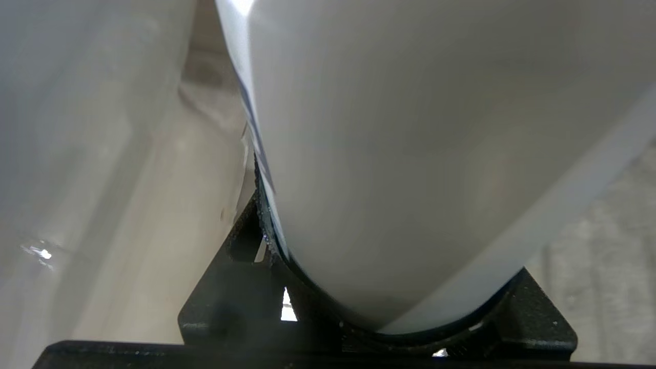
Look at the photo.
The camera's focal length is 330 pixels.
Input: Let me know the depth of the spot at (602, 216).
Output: 0.467 metres
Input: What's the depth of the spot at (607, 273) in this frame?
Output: 0.439 metres
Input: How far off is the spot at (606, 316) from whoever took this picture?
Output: 0.418 metres
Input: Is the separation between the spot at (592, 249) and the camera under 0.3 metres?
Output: No
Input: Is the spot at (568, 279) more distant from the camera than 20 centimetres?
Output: Yes
